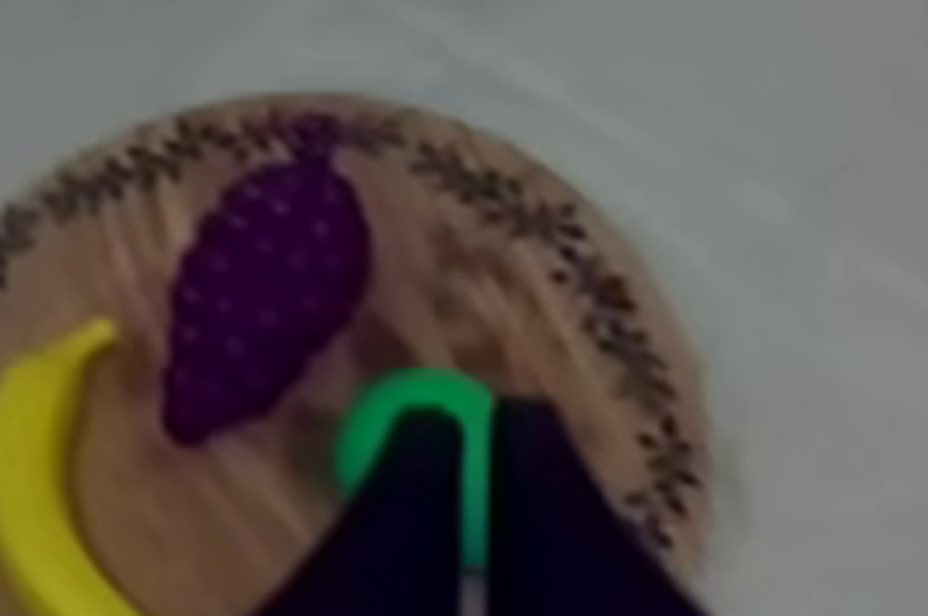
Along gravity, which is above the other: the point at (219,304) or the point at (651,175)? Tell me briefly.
It's the point at (219,304).
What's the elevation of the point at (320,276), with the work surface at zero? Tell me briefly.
Its height is 1.7 inches.
